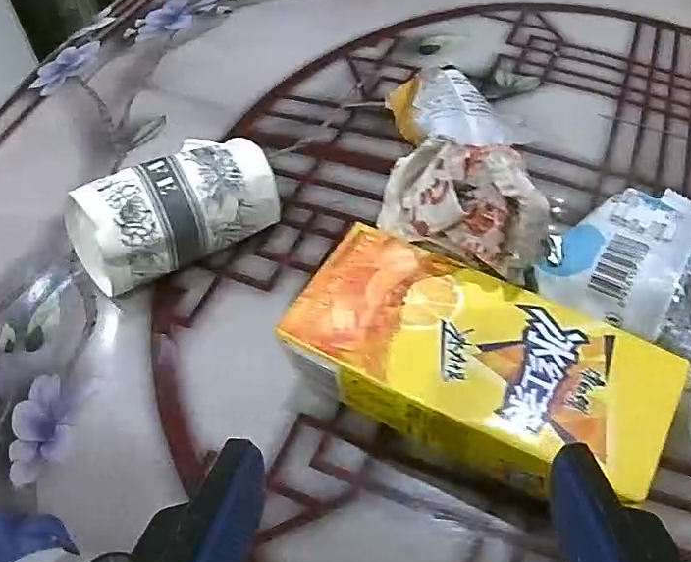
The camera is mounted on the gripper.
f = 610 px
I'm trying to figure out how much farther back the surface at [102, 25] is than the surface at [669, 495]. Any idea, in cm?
27.0 cm

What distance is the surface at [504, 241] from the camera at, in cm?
19.1 cm

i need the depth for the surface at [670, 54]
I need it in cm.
33.5 cm

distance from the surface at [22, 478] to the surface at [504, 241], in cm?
21.8 cm

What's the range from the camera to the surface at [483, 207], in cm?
19.2 cm

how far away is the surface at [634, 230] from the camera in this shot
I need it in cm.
22.5 cm

